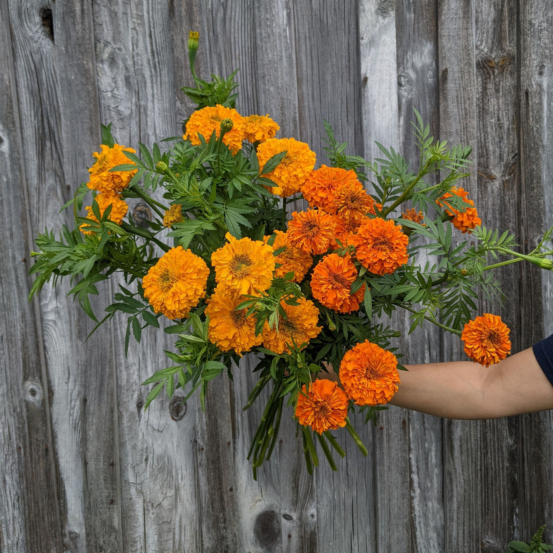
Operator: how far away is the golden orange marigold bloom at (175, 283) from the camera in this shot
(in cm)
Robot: 68.7 cm
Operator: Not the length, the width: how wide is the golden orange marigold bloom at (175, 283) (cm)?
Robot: 7.8 cm
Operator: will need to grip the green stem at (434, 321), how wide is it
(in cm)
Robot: 0.6 cm
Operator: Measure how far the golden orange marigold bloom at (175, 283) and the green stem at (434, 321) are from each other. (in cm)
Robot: 33.2 cm
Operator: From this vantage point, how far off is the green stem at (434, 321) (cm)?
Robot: 77.7 cm
